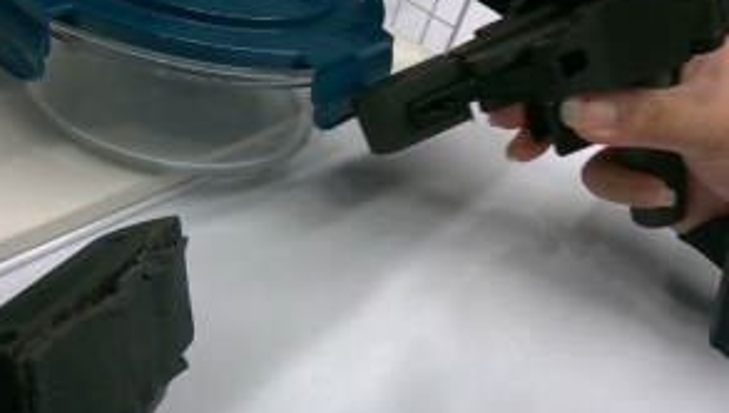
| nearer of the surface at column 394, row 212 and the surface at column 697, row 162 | surface at column 697, row 162 |
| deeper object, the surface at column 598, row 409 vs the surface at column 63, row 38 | surface at column 598, row 409 |
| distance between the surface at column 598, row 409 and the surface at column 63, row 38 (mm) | 237 |
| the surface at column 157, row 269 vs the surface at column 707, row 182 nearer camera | surface at column 157, row 269 |
